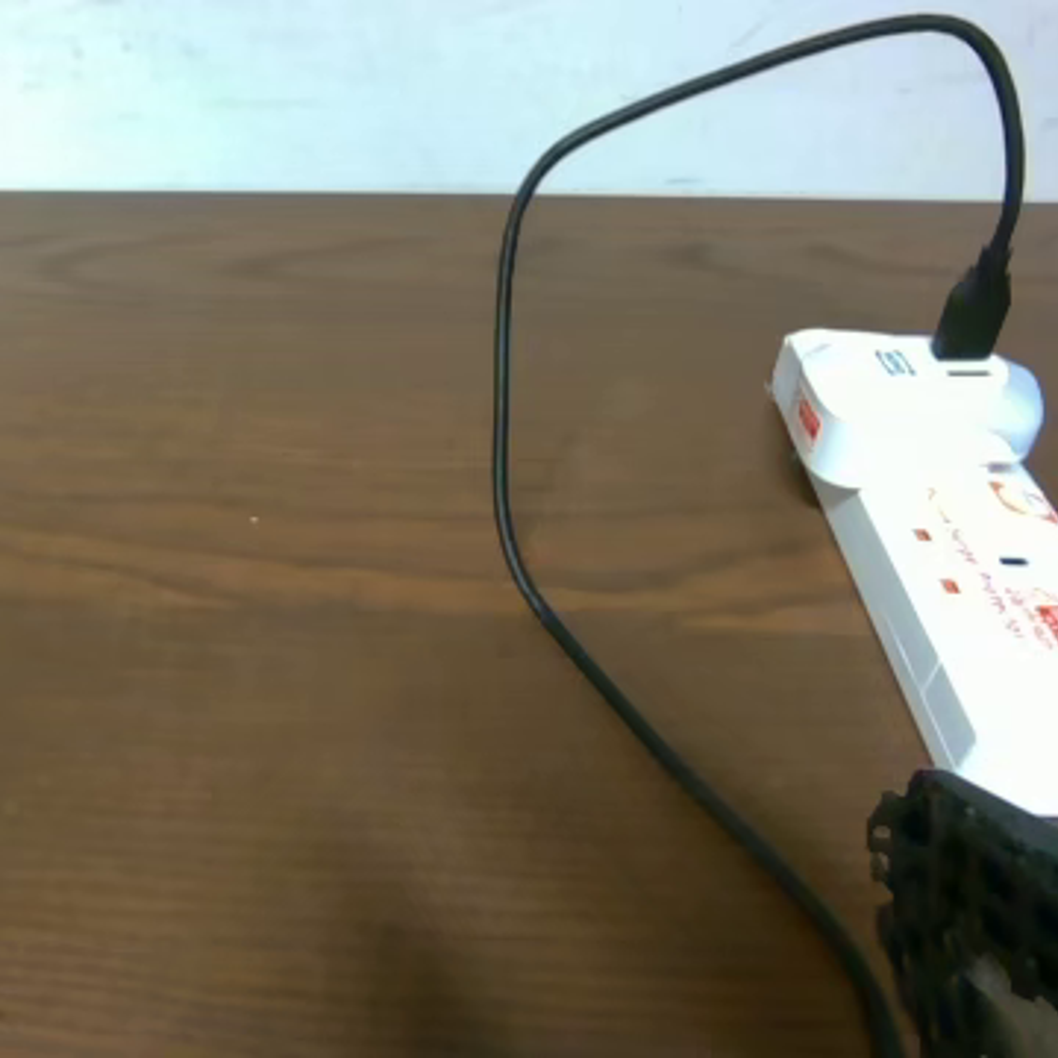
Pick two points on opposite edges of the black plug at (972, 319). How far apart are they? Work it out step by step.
True size ≈ 3.3 cm
Opposite edges: (958, 359), (997, 251)
Apparent size = √((997 - 958)² + (359 - 251)²) = 115 px
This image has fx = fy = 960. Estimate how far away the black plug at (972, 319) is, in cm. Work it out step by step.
Depth = focal length · true size / apparent size = 960 · 3.3 / 115 = 27.5 cm
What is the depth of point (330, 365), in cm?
41.7
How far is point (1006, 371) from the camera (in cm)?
29.3
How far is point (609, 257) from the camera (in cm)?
48.6
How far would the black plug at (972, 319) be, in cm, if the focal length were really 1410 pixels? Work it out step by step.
Depth = focal length · true size / apparent size = 1410 · 3.3 / 115 = 40.5 cm
